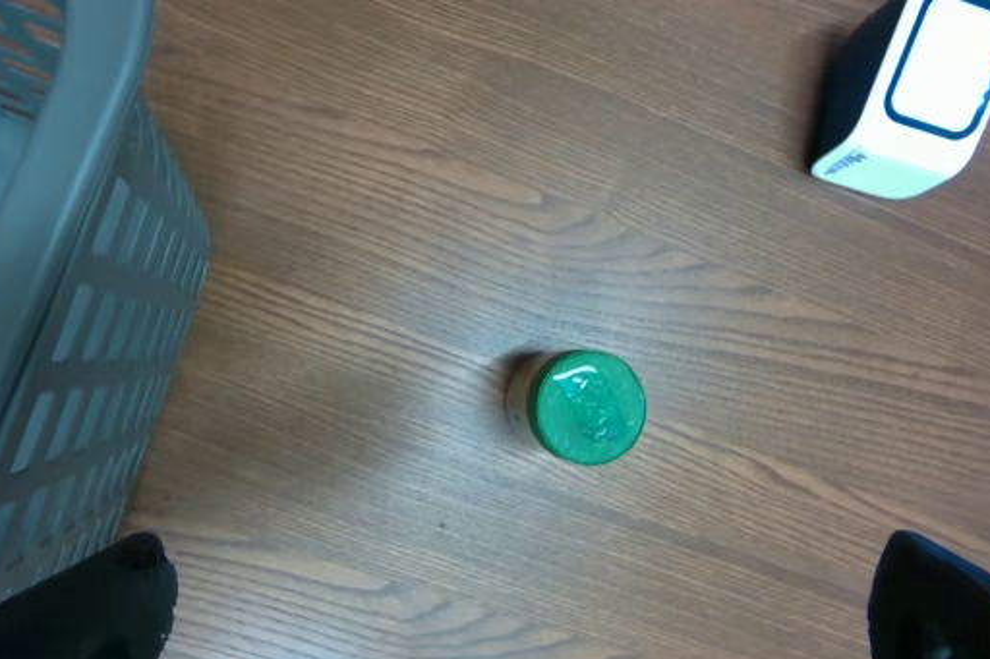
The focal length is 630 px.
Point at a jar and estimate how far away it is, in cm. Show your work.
Location: (588, 404)
Edges: (576, 352), (576, 462)
Size in pixels = 462 - 352 = 110 px
Physical size: about 6.2 cm
Depth = focal length * physical size / size in pixels = 630 * 6.2 / 110 = 35.5 cm
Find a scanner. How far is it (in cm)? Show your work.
Location: (923, 87)
Edges: (835, 54), (988, 119)
Size in pixels = sqrt((988 - 835)^2 + (119 - 54)^2) = 166 px
Physical size: about 11.2 cm
Depth = focal length * physical size / size in pixels = 630 * 11.2 / 166 = 42.5 cm
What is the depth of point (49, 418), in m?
0.203
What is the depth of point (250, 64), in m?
0.414
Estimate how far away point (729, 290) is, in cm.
46.1
